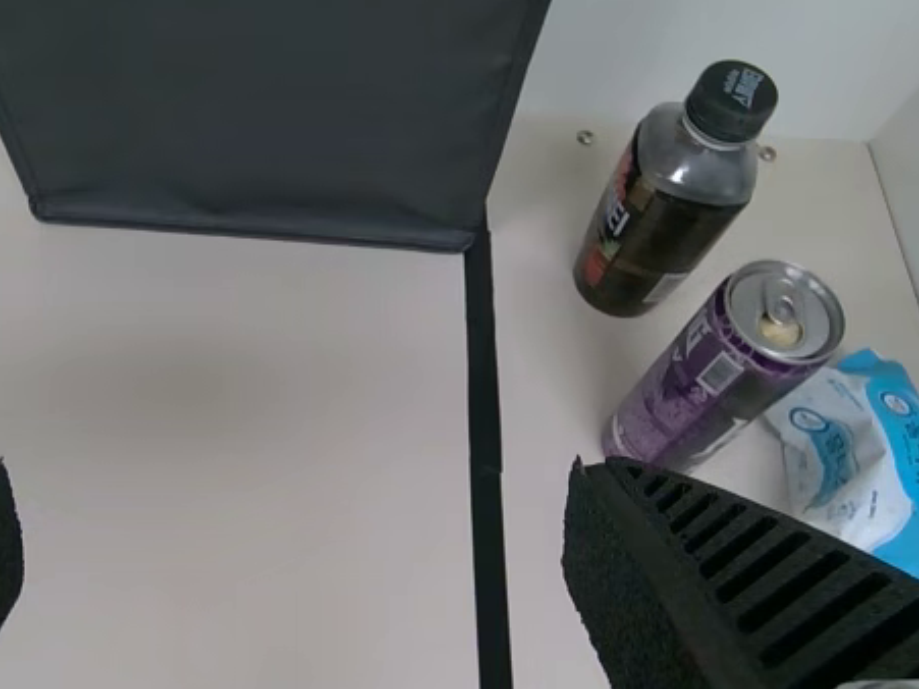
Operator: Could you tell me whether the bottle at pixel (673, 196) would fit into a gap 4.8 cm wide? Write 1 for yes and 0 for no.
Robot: 0
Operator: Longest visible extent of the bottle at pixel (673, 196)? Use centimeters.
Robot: 16.7 cm
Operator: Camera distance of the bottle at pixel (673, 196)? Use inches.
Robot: 16.9 in
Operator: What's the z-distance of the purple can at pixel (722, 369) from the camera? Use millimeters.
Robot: 365 mm
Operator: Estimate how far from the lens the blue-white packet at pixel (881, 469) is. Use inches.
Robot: 16.4 in
